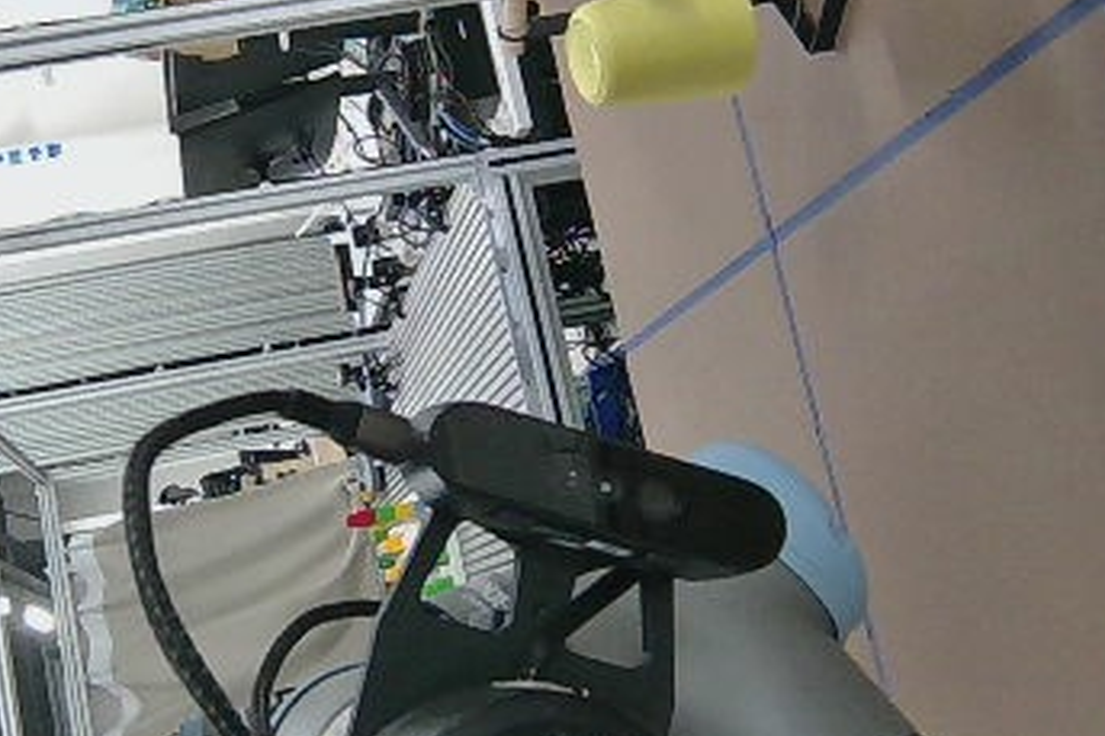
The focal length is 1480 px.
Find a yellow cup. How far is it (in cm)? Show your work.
Position in the image: (666, 40)
Edge pixels: (568, 44), (756, 23)
Span in pixels = √((756 − 568)² + (44 − 23)²) = 189 px
Physical span ≈ 10.1 cm
Distance from the camera = focal length × physical span ÷ span in pixels = 1480 × 10.1 ÷ 189 = 79.1 cm
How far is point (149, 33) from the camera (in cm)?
140.8
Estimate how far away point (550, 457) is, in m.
0.347
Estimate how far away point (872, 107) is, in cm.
83.8
